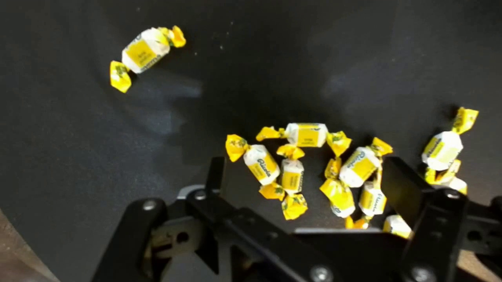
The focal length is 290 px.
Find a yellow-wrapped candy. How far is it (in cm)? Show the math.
Location: (295, 208)
Edges: (291, 195), (297, 218)
Size in pixels = sqrt((297 - 291)^2 + (218 - 195)^2) = 24 px
True size ≈ 1.6 cm
Distance from the camera = focal length * true size / size in pixels = 290 * 1.6 / 24 = 19.3 cm
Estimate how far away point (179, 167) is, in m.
0.196
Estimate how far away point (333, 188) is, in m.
0.187
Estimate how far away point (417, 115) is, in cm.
19.2
